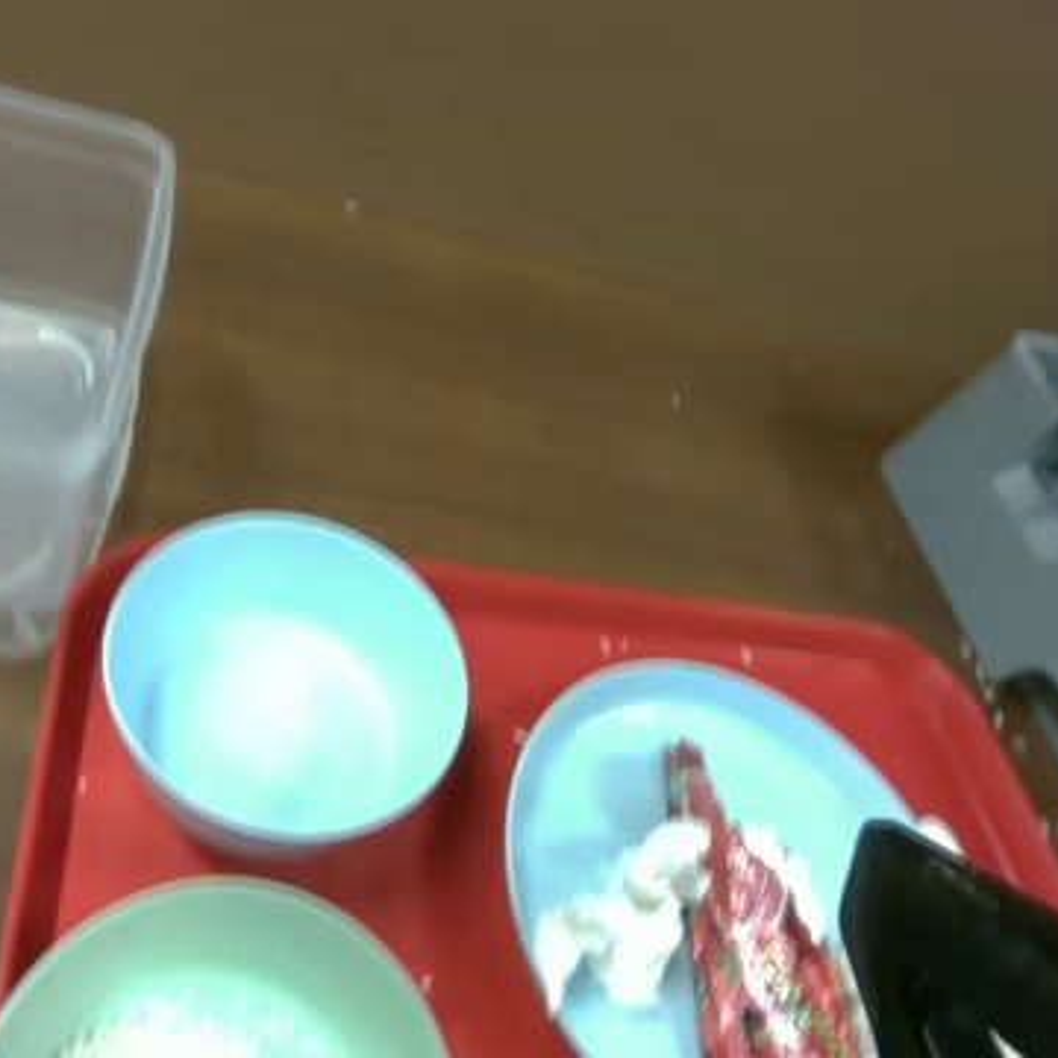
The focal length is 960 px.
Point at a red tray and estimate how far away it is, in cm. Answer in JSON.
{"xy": [548, 630], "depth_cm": 40.8}
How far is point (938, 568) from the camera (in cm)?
51.9
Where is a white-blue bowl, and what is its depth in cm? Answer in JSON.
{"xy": [280, 645], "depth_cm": 36.0}
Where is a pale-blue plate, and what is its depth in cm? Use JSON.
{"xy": [794, 780], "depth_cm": 39.3}
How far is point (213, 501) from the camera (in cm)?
40.5
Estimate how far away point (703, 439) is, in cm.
54.0
